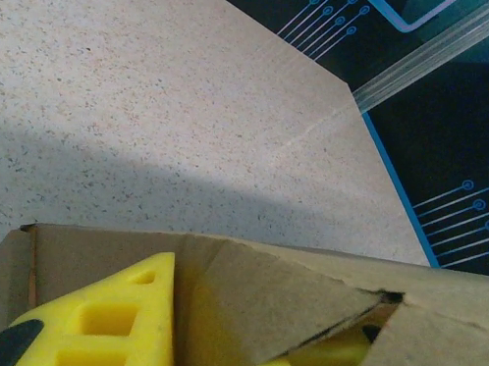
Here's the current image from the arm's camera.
- From where this photo was taken, how far away is the cardboard @ 252,301 in metres? A rough figure will do.
- 0.06 m
